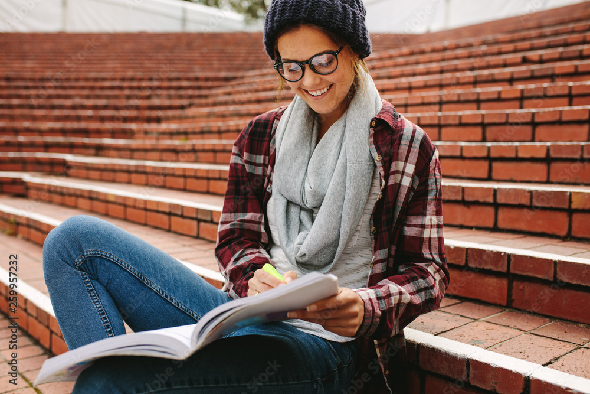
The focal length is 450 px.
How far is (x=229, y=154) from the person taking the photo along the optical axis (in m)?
3.88

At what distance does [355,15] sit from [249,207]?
2.07 ft

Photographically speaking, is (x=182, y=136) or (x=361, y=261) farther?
(x=182, y=136)

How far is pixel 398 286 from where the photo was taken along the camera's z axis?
1086 mm

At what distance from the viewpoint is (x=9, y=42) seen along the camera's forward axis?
9.48 m

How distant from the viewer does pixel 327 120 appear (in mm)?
1437

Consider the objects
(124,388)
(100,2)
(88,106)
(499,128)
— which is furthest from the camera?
(100,2)

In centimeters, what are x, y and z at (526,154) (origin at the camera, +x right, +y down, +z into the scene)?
(122, -22, 238)

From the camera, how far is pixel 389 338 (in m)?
1.23

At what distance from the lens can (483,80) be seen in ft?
12.1

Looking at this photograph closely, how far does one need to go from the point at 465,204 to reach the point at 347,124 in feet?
3.93

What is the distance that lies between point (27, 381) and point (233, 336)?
1.34 meters

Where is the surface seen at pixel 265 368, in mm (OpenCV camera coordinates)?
(-67, 385, 1021)

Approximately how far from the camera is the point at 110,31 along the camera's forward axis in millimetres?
12500

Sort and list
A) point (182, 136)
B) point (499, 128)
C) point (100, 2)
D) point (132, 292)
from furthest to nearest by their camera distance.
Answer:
1. point (100, 2)
2. point (182, 136)
3. point (499, 128)
4. point (132, 292)

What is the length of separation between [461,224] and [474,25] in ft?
23.0

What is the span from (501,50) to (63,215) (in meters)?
4.21

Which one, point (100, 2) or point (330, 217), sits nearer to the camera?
point (330, 217)

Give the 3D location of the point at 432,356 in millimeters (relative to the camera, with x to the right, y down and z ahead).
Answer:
(398, 462, 1316)

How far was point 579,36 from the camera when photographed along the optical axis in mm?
3924

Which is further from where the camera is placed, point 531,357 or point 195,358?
point 531,357

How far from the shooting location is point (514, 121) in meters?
2.75

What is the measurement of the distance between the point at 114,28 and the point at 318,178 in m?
13.7
